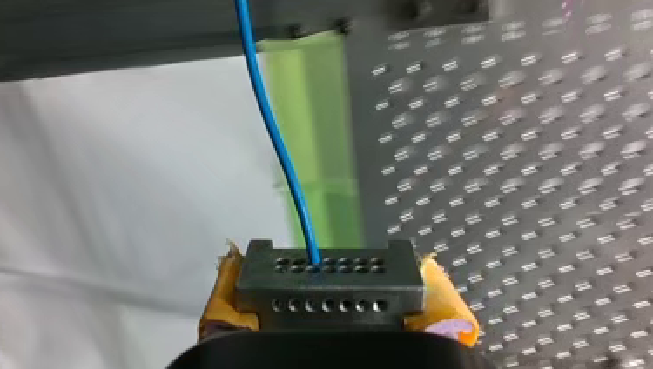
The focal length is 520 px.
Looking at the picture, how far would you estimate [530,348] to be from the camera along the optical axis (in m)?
0.331

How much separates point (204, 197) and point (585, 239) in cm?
24.9

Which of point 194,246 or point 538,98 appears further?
point 194,246

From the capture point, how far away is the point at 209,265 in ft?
1.304

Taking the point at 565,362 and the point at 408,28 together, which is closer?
the point at 408,28

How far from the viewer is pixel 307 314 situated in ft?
0.372

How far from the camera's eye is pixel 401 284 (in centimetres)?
11.3

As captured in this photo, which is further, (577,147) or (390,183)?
(390,183)

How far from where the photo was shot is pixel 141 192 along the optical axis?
399mm

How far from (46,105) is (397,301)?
14.82 inches

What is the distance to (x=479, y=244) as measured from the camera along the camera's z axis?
0.321m

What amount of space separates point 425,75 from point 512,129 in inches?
2.23

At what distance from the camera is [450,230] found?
323mm

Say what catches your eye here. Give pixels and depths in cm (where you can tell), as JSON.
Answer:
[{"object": "blue cable", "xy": [270, 122]}, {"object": "grey connector block", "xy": [329, 267], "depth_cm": 11.9}]

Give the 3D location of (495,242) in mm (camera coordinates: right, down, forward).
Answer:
(102, 35, 316)

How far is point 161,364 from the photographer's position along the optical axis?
0.462 metres

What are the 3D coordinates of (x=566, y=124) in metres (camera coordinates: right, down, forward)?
(0.128, -0.032, 0.283)

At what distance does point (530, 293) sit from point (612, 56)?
5.59 inches
